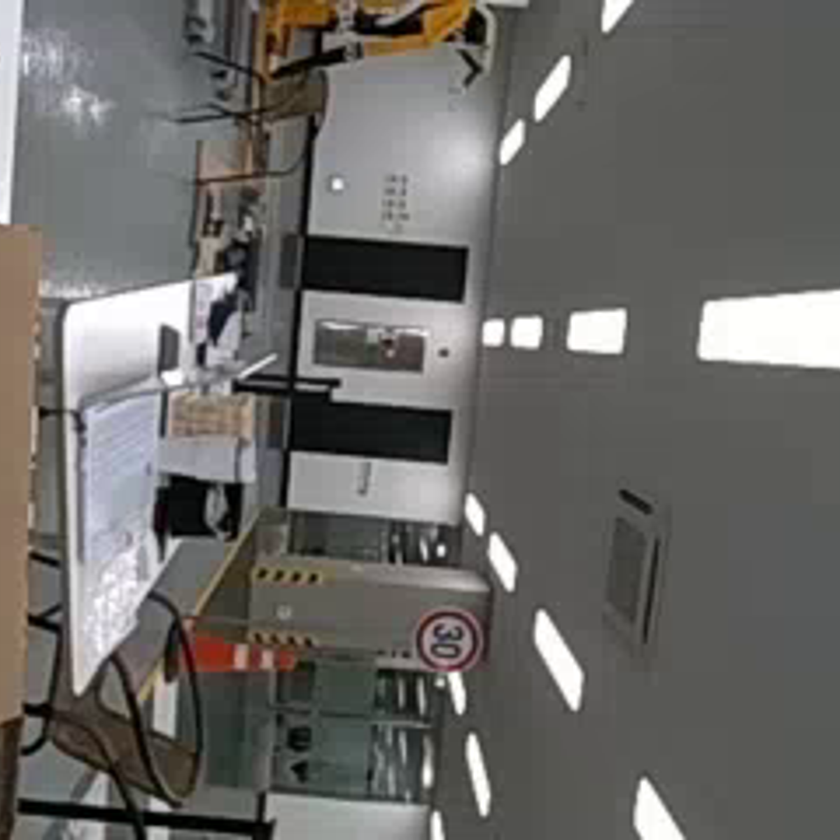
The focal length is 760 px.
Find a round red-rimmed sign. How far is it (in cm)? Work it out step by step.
Location: (449, 635)
Endpoints: (418, 640), (481, 640)
Apparent span = 481 − 418 = 63 px
Actual span ≈ 41.9 cm
Depth = focal length × actual span / apparent span = 760 × 41.9 / 63 = 505.5 cm
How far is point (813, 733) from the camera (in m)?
2.53
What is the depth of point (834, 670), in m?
2.46
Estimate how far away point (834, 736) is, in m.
2.42
